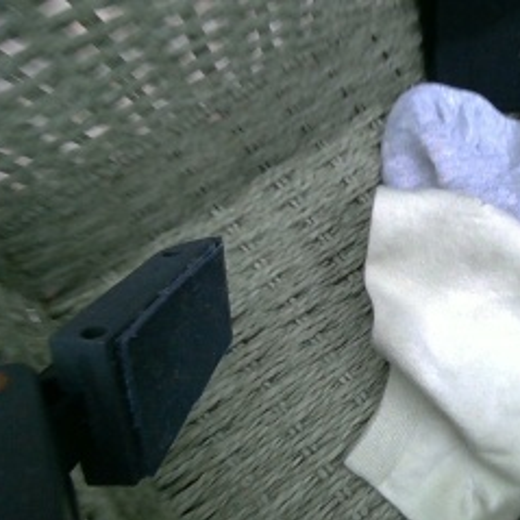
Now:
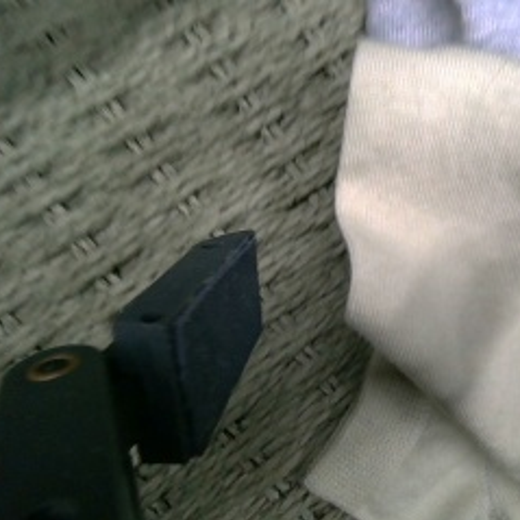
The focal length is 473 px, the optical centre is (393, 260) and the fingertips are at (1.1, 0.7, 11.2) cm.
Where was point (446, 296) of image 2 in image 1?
[433, 332]
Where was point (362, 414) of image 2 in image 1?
[382, 414]
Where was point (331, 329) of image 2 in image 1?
[362, 361]
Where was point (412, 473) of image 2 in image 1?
[417, 456]
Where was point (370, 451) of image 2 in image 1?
[388, 440]
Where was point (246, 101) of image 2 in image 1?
[310, 219]
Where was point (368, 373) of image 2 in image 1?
[387, 387]
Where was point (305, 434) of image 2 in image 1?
[345, 431]
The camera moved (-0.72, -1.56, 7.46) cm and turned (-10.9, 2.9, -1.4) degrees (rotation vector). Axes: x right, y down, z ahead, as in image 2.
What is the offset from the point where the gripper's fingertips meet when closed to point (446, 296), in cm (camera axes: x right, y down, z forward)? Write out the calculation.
Same point in image 1: (433, 332)
Lens distortion: small
With the camera's turn undone = (433, 332) rotated by (10.9, -2.9, 1.4) degrees = (408, 242)
Shift in y = 242 - 296 = -54 px
Pixels from centre = 242 - 260 = -18 px
Depth = (focal length · move down - pixels from centre · move ahead) / shift = (473 · (-1.56) - (-18) · 7.46) / (-54) = (-737.88 - (-134.28)) / (-54) = -603.6 / (-54) = 11.2 cm
Right of the camera = (x - centre x) · depth / focal length = (446 - 393) · 11.2 / 473 = 1.3 cm
Down from the camera = (y - centre y) · depth / focal length = (296 - 260) · 11.2 / 473 = 0.9 cm
From the fingertips = (right, down, depth) - fingertips = (1.3, 0.9, 11.2) - (1.1, 0.7, 11.2) = (0.2, 0.2, 0.0) cm
Is that point where the fingertips would close? yes
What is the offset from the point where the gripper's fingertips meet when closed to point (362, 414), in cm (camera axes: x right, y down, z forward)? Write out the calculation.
Same point in image 1: (382, 414)
Lens distortion: small
With the camera's turn undone = (382, 414) rotated by (10.9, -2.9, 1.4) degrees = (356, 319)
Shift in y = 319 - 414 = -95 px
Pixels from centre = 319 - 260 = 59 px
Depth = (focal length · move down - pixels from centre · move ahead) / shift = (473 · (-1.56) - 59 · 7.46) / (-95) = (-737.88 - 440.14) / (-95) = -1178.02 / (-95) = 12.4 cm
Right of the camera = (x - centre x) · depth / focal length = (362 - 393) · 12.4 / 473 = -0.8 cm
Down from the camera = (y - centre y) · depth / focal length = (414 - 260) · 12.4 / 473 = 4.0 cm
From the fingertips = (right, down, depth) - fingertips = (-0.8, 4.0, 12.4) - (1.1, 0.7, 11.2) = (-1.9, 3.3, 1.2) cm
Is that point where the fingertips would close? no
